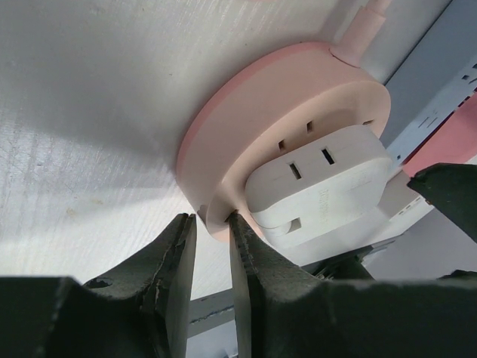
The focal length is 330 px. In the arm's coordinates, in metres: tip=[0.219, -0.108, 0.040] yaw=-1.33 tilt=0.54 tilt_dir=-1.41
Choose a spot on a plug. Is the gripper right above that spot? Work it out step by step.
Plug: pixel (320, 184)
Where the gripper would land: (208, 220)
Error right in the picture ≈ 0.036 m
Error up in the picture ≈ 0.029 m
Picture right, in the arm's axes = (cos(yaw), sin(yaw)) = (cos(-1.33), sin(-1.33)) = (0.238, -0.971)
Picture up, in the arm's axes = (-sin(yaw), cos(yaw)) = (0.971, 0.238)
Move = error right · picture right + error up · picture up = 0.036 · (0.238, -0.971) + 0.029 · (0.971, 0.238) = (0.037, -0.028) m
Goal = tip + move = (0.219, -0.108) + (0.037, -0.028) = (0.256, -0.136) m
Length of the move = √(0.037² + (-0.028)²) = 0.046 m
Lined up (within 0.02 m)? 0.046 ≥ 0.02, so no
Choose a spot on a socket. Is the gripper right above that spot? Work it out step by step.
Socket: pixel (267, 109)
Where the gripper would land: (208, 220)
Error right in the picture ≈ 0.027 m
Error up in the picture ≈ 0.050 m
Picture right, in the arm's axes = (cos(yaw), sin(yaw)) = (cos(-1.33), sin(-1.33)) = (0.238, -0.971)
Picture up, in the arm's axes = (-sin(yaw), cos(yaw)) = (0.971, 0.238)
Move = error right · picture right + error up · picture up = 0.027 · (0.238, -0.971) + 0.050 · (0.971, 0.238) = (0.055, -0.014) m
Goal = tip + move = (0.219, -0.108) + (0.055, -0.014) = (0.274, -0.122) m
Length of the move = √(0.055² + (-0.014)²) = 0.057 m
Lined up (within 0.02 m)? 0.057 ≥ 0.02, so no
